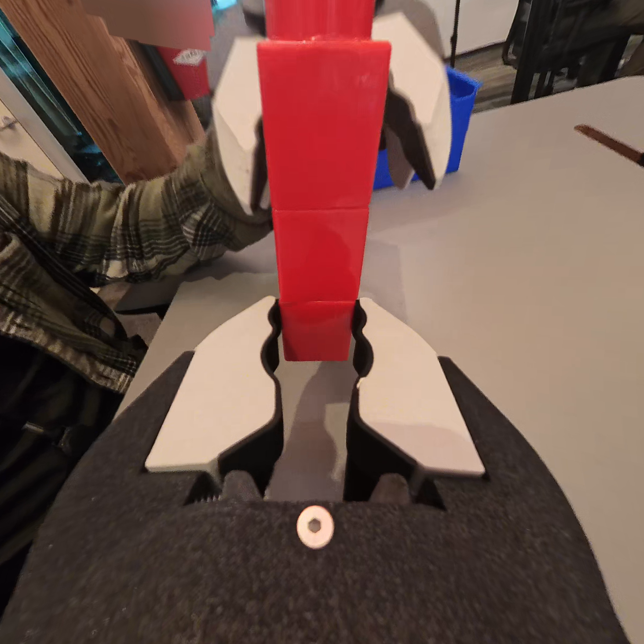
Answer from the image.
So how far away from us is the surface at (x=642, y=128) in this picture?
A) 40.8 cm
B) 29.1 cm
A
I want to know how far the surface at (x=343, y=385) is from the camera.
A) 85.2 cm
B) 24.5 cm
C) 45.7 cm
B
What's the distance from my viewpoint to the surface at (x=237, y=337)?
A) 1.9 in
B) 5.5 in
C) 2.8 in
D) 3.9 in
D
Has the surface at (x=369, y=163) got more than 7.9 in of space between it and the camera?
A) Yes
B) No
B
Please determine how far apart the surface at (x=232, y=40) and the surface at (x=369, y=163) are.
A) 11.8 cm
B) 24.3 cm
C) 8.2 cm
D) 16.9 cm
A
